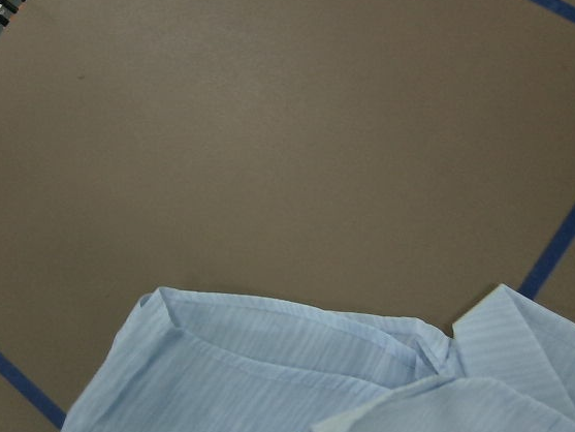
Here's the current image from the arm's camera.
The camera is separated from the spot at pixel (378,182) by 30.0 centimetres.
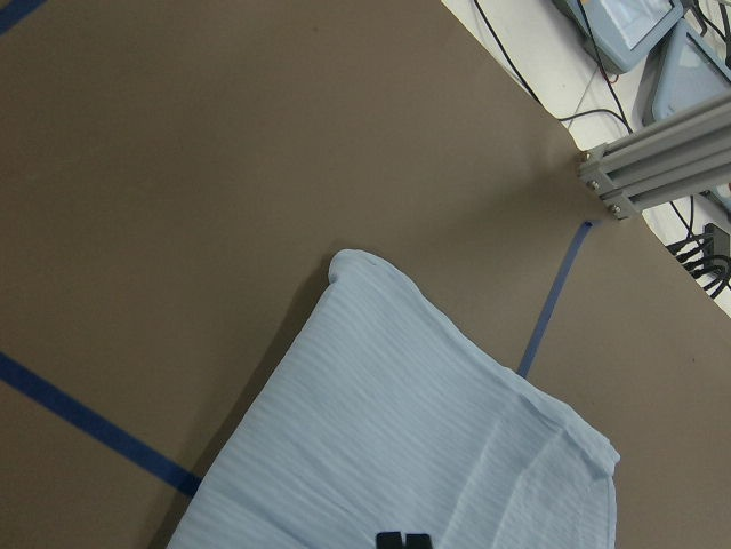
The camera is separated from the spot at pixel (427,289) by 38.2 centimetres.
